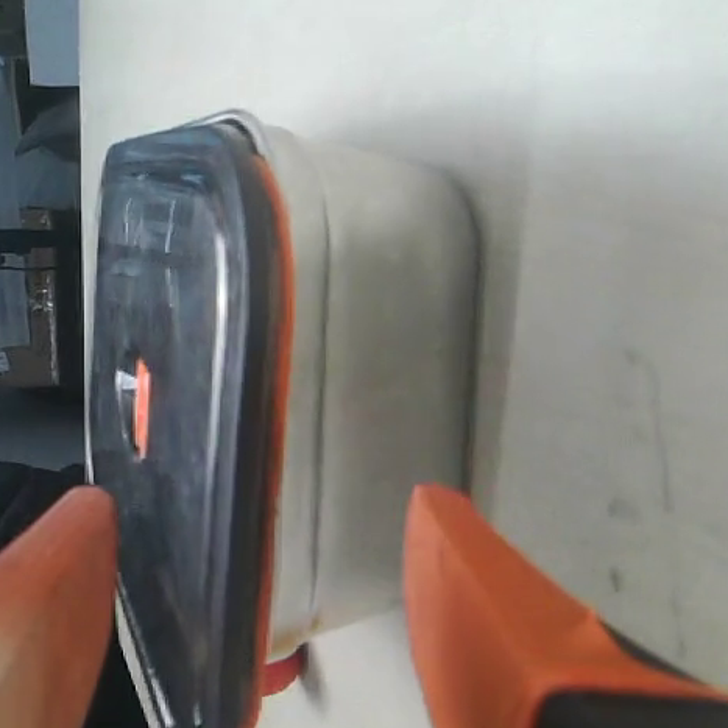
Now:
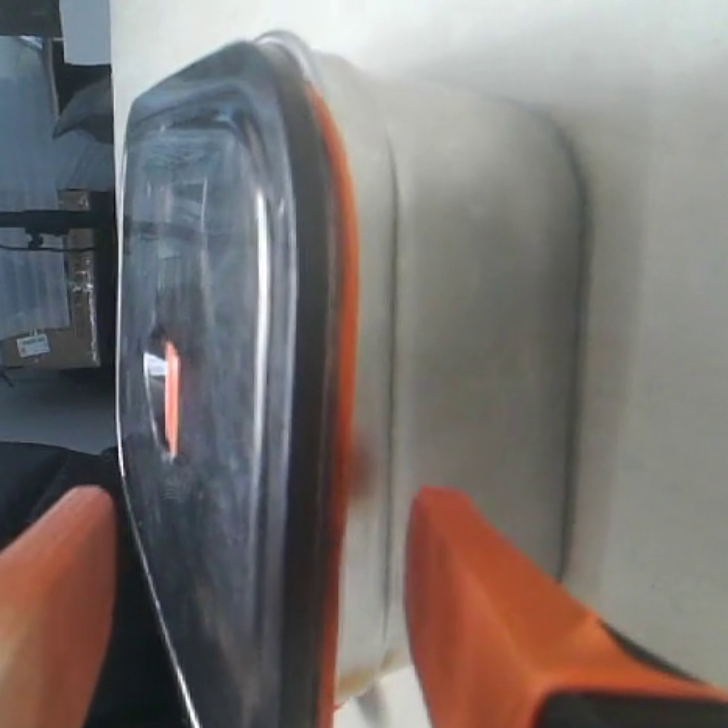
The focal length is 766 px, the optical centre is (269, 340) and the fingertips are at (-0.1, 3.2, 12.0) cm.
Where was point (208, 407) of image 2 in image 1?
[173, 413]
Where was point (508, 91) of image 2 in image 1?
[420, 156]
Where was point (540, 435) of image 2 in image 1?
[441, 437]
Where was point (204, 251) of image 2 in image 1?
[174, 286]
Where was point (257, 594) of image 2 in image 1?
[209, 565]
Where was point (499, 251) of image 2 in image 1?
[410, 289]
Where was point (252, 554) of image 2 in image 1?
[206, 531]
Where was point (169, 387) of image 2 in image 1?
[139, 399]
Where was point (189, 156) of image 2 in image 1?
[161, 204]
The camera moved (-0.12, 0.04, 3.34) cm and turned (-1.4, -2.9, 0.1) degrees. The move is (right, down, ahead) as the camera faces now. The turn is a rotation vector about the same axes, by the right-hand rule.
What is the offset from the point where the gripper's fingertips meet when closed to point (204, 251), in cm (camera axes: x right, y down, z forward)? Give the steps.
Same point in image 1: (174, 286)
Lens distortion: small
Corrected for the turn = (174, 286) rotated by (1.4, 2.9, -0.1) degrees = (213, 268)
Disparity in y = 268 - 251 = 17 px
Pixels from centre = 268 - 340 = -72 px
Depth = (focal length · move down - pixels from centre · move ahead) / disparity = (766 · 0.04 - (-72) · 3.34) / 17 = (30.64 - (-240.48)) / 17 = 271.12 / 17 = 15.9 cm
Right of the camera = (x - centre x) · depth / focal length = (204 - 269) · 15.9 / 766 = -1.3 cm
Down from the camera = (y - centre y) · depth / focal length = (251 - 340) · 15.9 / 766 = -1.8 cm
From the fingertips = (right, down, depth) - fingertips = (-1.3, -1.8, 15.9) - (-0.1, 3.2, 12.0) = (-1.2, -5.0, 3.9) cm
Between the fingers? no
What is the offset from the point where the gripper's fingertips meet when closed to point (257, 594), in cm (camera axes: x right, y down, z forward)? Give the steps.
Same point in image 1: (209, 565)
Lens distortion: small
Corrected for the turn = (209, 565) rotated by (1.4, 2.9, -0.1) degrees = (249, 544)
Disparity in y = 544 - 594 = -50 px
Pixels from centre = 544 - 340 = 204 px
Depth = (focal length · move down - pixels from centre · move ahead) / disparity = (766 · 0.04 - 204 · 3.34) / (-50) = (30.64 - 681.36) / (-50) = -650.72 / (-50) = 13.0 cm
Right of the camera = (x - centre x) · depth / focal length = (257 - 269) · 13.0 / 766 = -0.2 cm
Down from the camera = (y - centre y) · depth / focal length = (594 - 340) · 13.0 / 766 = 4.3 cm
From the fingertips = (right, down, depth) - fingertips = (-0.2, 4.3, 13.0) - (-0.1, 3.2, 12.0) = (-0.1, 1.1, 1.0) cm
Between the fingers? maybe
